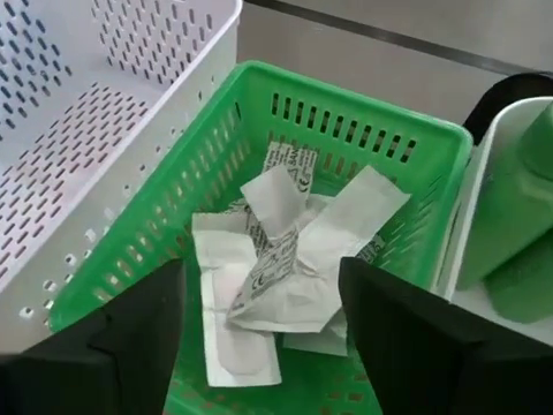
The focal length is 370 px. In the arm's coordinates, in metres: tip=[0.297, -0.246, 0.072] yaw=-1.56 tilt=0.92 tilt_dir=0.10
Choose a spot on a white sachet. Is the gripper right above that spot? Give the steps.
White sachet: at (242, 364)
Where the gripper would land: (273, 321)
Error right in the image ≈ -0.012 m
Error up in the image ≈ -0.018 m
Image right, in the arm's axes = (cos(yaw), sin(yaw)) = (cos(-1.56), sin(-1.56)) = (0.011, -1.000)
Image up, in the arm's axes = (-sin(yaw), cos(yaw)) = (1.000, 0.011)
Move = error right · image right + error up · image up = -0.012 · (0.011, -1.000) + (-0.018) · (1.000, 0.011) = (-0.018, 0.012) m
Goal = tip + move = (0.297, -0.246) + (-0.018, 0.012) = (0.279, -0.234) m
Distance to move = √((-0.018)² + 0.012²) = 0.022 m
Lined up (within 0.02 m)? 0.022 ≥ 0.02, so no
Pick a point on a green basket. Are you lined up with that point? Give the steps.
Green basket: at (270, 105)
Where the gripper would land: (273, 321)
Error right in the image ≈ 0.005 m
Error up in the image ≈ 0.108 m
Image right, in the arm's axes = (cos(yaw), sin(yaw)) = (cos(-1.56), sin(-1.56)) = (0.011, -1.000)
Image up, in the arm's axes = (-sin(yaw), cos(yaw)) = (1.000, 0.011)
Move = error right · image right + error up · image up = 0.005 · (0.011, -1.000) + 0.108 · (1.000, 0.011) = (0.108, -0.004) m
Goal = tip + move = (0.297, -0.246) + (0.108, -0.004) = (0.405, -0.250) m
Distance to move = √(0.108² + (-0.004)²) = 0.108 m
Lined up (within 0.02 m)? 0.108 ≥ 0.02, so no
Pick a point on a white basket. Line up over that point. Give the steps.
White basket: at (32, 97)
Where the gripper would land: (273, 321)
Error right in the image ≈ -0.151 m
Error up in the image ≈ 0.150 m
Image right, in the arm's axes = (cos(yaw), sin(yaw)) = (cos(-1.56), sin(-1.56)) = (0.011, -1.000)
Image up, in the arm's axes = (-sin(yaw), cos(yaw)) = (1.000, 0.011)
Move = error right · image right + error up · image up = -0.151 · (0.011, -1.000) + 0.150 · (1.000, 0.011) = (0.148, 0.153) m
Goal = tip + move = (0.297, -0.246) + (0.148, 0.153) = (0.445, -0.093) m
Distance to move = √(0.148² + 0.153²) = 0.213 m
Already lined up (within 0.02 m)? 0.213 ≥ 0.02, so no
